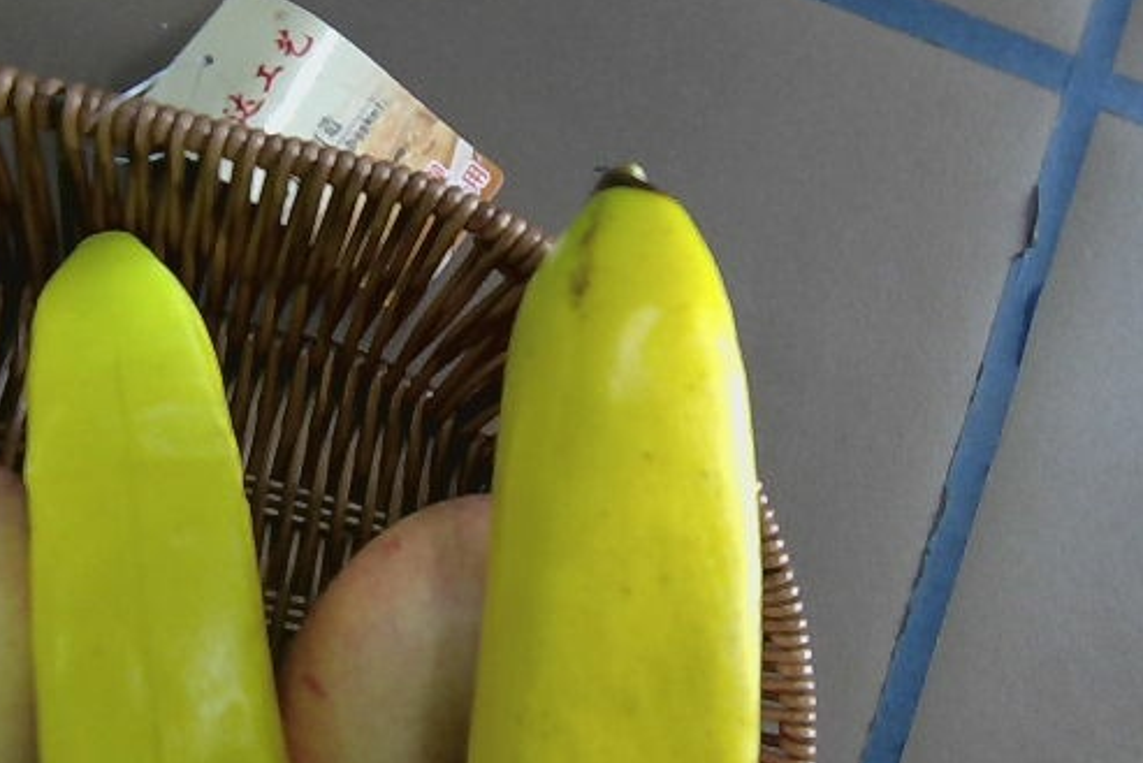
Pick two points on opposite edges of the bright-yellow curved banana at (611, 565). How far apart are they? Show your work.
True span ≈ 3.3 cm
Opposite edges: (492, 556), (758, 578)
Span in the image = √((758 - 492)² + (578 - 556)²) = 267 px
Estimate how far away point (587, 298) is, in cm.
14.0
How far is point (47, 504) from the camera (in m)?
0.158
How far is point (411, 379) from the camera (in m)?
0.228
